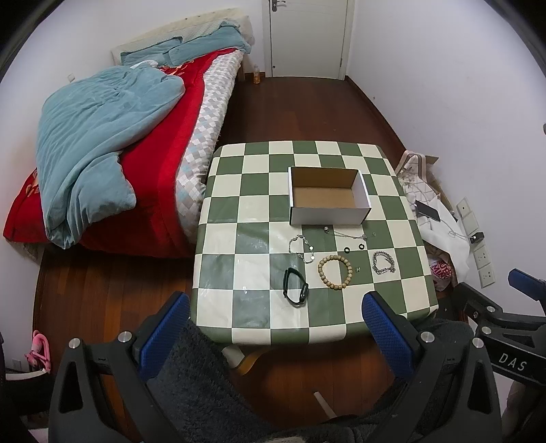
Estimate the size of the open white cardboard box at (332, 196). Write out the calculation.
Actual size ≈ 19.7 cm
Opposite edges: (289, 196), (368, 196)
Size in pixels = 368 - 289 = 79 px
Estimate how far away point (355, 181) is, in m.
0.515
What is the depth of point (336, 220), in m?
0.474
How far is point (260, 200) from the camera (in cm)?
53.0
